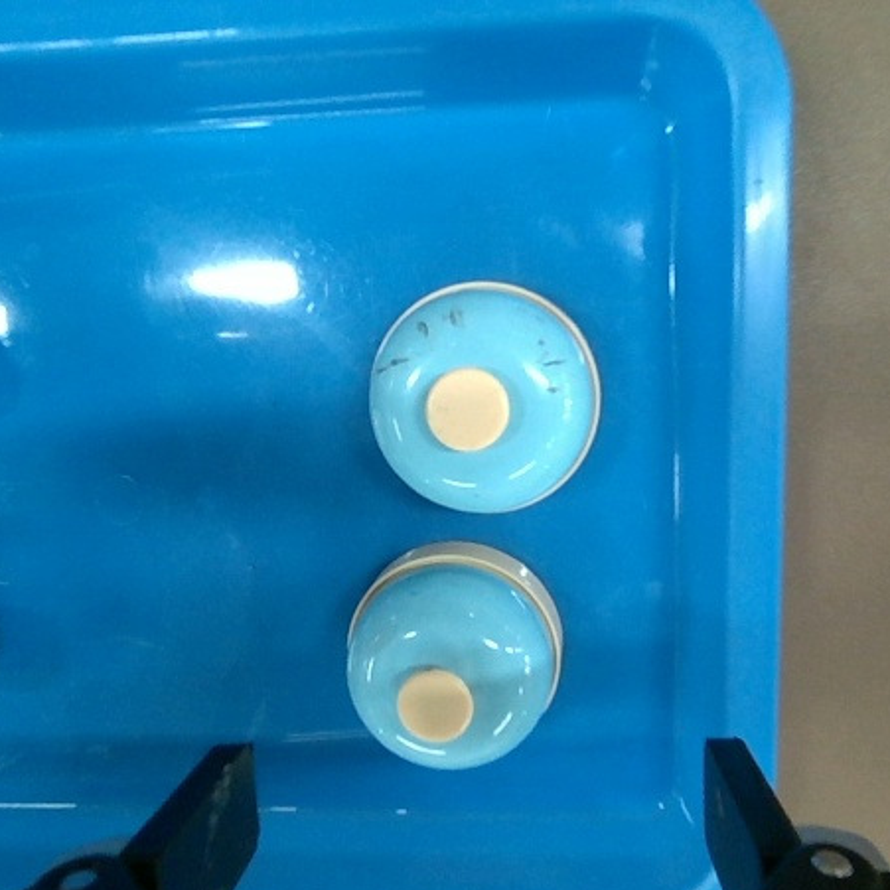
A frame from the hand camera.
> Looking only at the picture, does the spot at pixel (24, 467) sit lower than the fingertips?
no
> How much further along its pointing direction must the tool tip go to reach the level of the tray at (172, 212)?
7.2cm
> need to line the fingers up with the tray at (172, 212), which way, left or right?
left
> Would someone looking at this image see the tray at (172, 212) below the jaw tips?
no
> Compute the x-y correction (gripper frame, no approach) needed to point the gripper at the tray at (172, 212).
left: 9.2cm / up: 12.9cm
